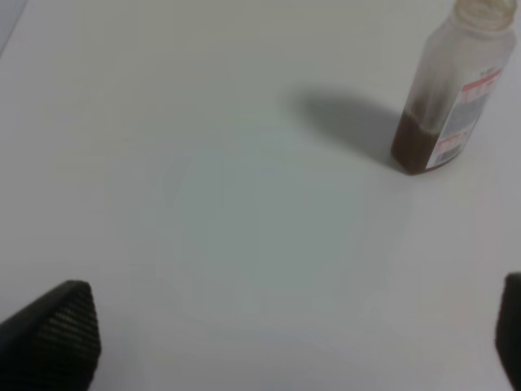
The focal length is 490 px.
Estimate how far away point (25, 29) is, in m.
0.539
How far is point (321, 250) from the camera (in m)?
0.367
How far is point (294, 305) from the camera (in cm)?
33.9
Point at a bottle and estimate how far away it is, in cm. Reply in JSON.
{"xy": [453, 90], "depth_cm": 34.2}
